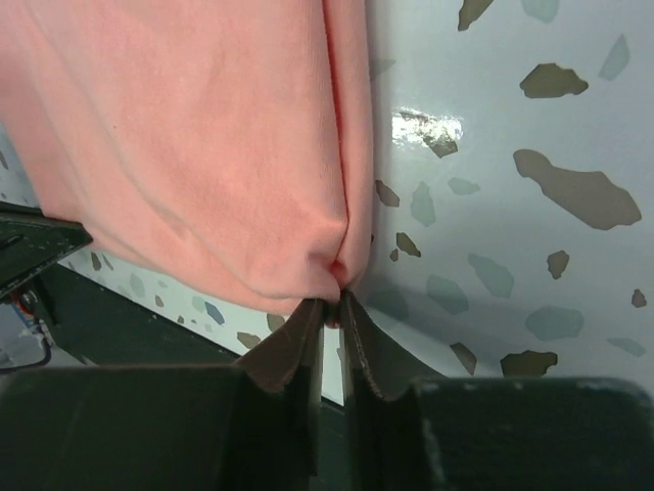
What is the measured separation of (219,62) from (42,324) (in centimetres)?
45.9

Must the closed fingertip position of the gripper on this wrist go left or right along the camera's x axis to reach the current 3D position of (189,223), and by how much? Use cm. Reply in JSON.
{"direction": "left", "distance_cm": 5.7}

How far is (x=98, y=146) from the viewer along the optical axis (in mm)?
188

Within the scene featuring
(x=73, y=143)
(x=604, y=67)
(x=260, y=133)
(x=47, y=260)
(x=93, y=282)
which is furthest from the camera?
(x=93, y=282)

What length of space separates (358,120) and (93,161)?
147 mm

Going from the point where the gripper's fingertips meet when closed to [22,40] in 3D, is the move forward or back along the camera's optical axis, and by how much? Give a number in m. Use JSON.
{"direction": "forward", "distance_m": 0.040}

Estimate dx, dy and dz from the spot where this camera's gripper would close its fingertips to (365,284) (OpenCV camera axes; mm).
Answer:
(13, -6, 1)

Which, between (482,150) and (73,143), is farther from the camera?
(73,143)

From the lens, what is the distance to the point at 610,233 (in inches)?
3.81

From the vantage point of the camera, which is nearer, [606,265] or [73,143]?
[606,265]

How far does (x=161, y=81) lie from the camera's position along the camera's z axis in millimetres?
142

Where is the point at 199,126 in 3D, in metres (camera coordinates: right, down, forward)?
(-0.048, -0.044, 0.141)

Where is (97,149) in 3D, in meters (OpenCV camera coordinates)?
(-0.113, -0.048, 0.189)

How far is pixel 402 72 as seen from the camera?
108mm

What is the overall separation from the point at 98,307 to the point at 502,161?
0.328m

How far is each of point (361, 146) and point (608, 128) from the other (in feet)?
0.200

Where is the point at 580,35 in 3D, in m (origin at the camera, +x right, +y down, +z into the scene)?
(0.052, -0.046, 0.084)

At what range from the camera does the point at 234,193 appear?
144mm

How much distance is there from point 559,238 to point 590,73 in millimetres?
40

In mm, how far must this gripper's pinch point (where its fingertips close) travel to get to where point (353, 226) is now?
34

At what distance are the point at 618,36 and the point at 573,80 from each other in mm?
10

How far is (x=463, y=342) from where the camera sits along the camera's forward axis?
0.448 feet

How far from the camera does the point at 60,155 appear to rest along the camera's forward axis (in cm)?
21.5

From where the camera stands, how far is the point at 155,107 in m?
0.149

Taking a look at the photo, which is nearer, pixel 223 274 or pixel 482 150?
pixel 482 150

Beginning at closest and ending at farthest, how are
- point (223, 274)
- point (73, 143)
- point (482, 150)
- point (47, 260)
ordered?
point (482, 150) → point (223, 274) → point (73, 143) → point (47, 260)

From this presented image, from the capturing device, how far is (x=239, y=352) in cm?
23.0
